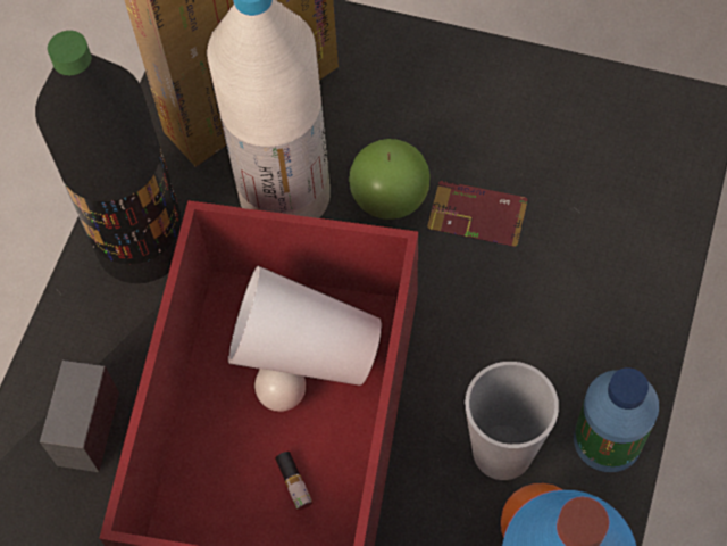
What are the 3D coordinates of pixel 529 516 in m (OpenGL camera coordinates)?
(0.109, -0.159, -0.871)

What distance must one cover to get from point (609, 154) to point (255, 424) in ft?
1.42

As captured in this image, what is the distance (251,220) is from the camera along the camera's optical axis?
1.14 m

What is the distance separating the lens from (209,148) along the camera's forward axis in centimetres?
129.1

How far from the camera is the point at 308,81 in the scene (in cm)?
107.7

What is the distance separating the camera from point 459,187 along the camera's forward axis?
4.195 ft

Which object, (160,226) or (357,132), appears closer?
(160,226)

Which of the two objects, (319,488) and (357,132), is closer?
(319,488)

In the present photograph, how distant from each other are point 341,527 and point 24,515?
27.6 cm

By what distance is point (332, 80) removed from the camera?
1340 millimetres

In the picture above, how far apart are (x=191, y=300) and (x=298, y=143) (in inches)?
6.70

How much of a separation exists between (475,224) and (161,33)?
0.35m

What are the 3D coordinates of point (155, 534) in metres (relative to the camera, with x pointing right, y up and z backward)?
(-0.178, -0.223, -1.129)

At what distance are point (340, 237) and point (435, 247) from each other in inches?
5.69

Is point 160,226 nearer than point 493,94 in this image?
Yes

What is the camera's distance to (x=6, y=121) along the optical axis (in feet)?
6.85

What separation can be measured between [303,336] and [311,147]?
17.2cm

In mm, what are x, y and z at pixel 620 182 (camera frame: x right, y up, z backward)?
(245, 86, -1276)

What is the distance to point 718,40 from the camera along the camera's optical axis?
2.11 meters

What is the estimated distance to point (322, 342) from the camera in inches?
43.43

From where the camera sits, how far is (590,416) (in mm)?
1079
